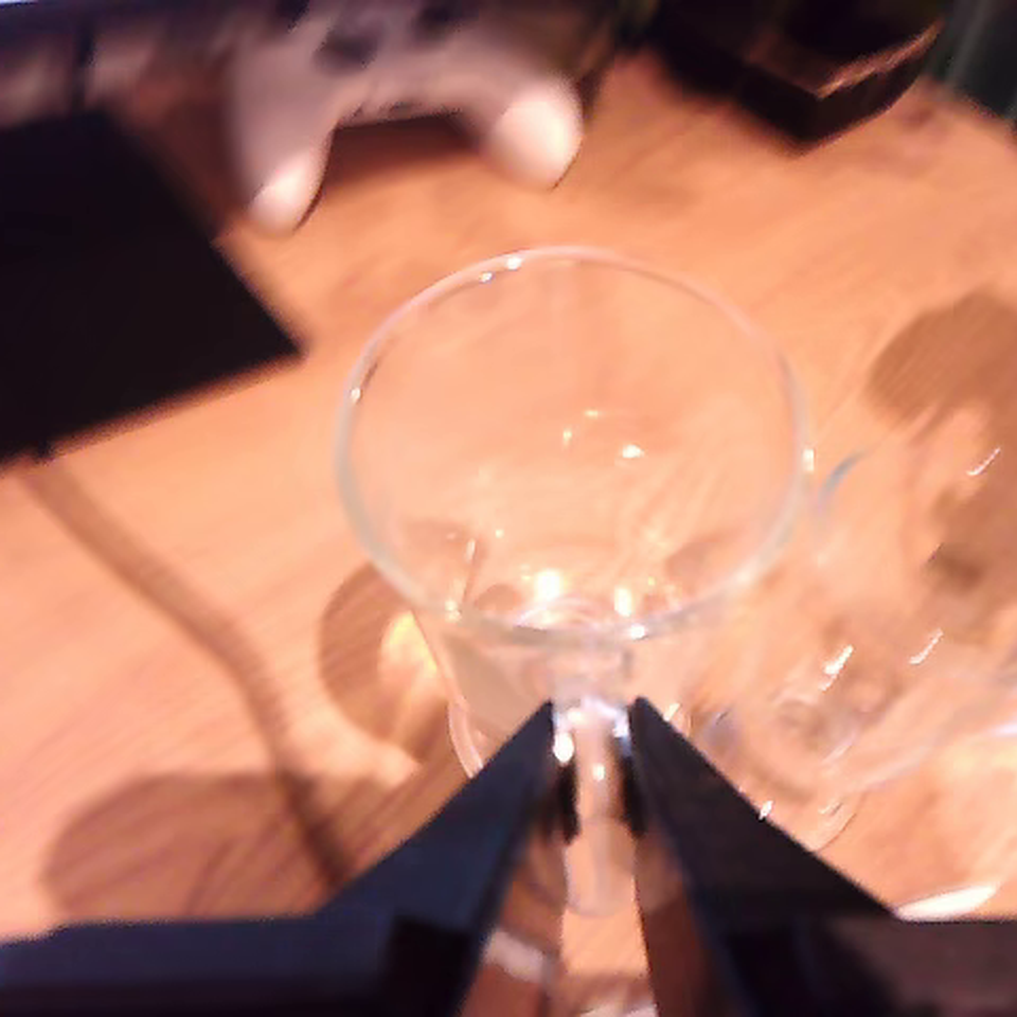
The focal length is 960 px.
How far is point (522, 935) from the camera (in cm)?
9.4
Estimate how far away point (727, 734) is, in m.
0.302
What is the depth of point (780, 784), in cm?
29.4
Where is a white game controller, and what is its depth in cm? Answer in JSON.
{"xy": [361, 62], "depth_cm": 41.6}
